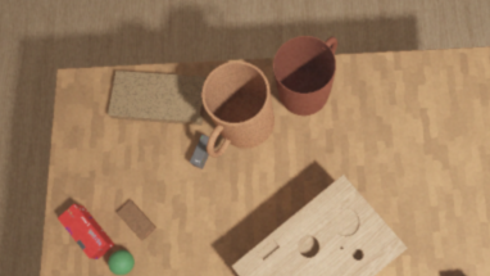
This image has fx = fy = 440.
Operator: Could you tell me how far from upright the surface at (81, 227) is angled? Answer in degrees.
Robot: 89 degrees
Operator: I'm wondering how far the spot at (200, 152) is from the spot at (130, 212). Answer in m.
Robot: 0.15 meters
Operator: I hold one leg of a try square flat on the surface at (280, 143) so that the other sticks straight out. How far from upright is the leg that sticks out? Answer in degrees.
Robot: 0 degrees
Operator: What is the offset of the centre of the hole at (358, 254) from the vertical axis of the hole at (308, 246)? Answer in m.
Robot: 0.07 meters
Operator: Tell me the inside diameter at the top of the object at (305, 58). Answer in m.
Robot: 0.09 meters
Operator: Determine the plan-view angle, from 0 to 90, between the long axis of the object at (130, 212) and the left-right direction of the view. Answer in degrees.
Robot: 47 degrees
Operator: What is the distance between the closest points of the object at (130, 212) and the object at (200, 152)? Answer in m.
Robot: 0.11 meters
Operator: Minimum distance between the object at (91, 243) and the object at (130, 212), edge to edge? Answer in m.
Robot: 0.04 meters
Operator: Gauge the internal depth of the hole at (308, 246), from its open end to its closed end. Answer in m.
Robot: 0.02 meters
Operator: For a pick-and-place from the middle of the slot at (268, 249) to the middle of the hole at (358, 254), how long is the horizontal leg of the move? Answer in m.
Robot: 0.12 meters
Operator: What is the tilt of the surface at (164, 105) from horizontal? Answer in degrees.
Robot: 0 degrees
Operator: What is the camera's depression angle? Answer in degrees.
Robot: 72 degrees
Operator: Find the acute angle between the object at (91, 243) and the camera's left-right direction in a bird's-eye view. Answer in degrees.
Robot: 48 degrees
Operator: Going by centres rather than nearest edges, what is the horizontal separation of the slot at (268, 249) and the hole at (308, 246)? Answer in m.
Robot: 0.06 meters
